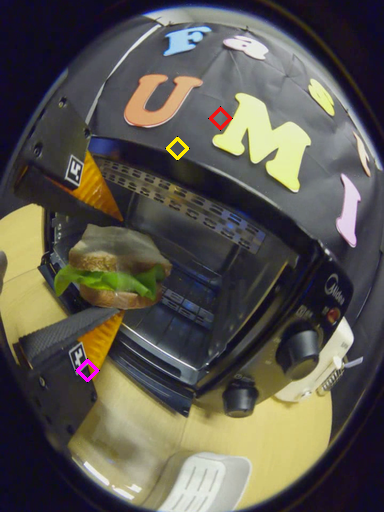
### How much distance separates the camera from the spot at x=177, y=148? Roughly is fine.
Approx. 49 centimeters

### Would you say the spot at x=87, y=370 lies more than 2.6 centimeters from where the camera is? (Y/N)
Y

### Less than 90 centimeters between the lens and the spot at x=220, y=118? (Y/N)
Y

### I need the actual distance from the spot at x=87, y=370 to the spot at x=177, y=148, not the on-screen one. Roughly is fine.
Approx. 60 centimeters

